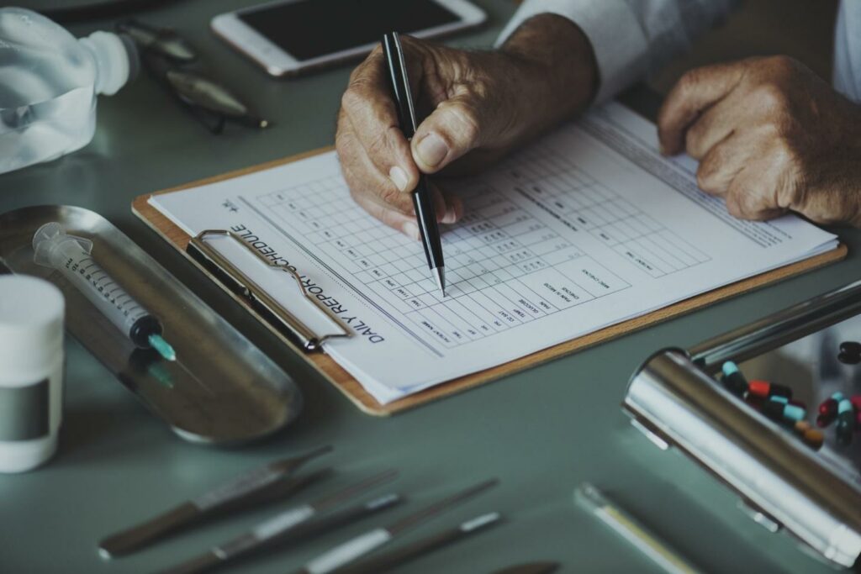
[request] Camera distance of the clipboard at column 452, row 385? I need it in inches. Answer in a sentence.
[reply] The distance between the lens and the clipboard at column 452, row 385 is 30.9 in.
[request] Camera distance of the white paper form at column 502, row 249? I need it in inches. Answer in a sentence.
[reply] The distance between the lens and the white paper form at column 502, row 249 is 35.0 in.
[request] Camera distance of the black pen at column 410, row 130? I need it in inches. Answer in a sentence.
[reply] The distance between the lens and the black pen at column 410, row 130 is 35.1 in.
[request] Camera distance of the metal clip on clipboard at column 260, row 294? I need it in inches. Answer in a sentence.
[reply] The distance between the lens and the metal clip on clipboard at column 260, row 294 is 32.2 in.
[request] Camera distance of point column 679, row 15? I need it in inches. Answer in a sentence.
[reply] The distance between the lens and point column 679, row 15 is 43.6 in.
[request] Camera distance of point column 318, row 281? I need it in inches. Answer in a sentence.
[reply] The distance between the lens and point column 318, row 281 is 33.2 in.
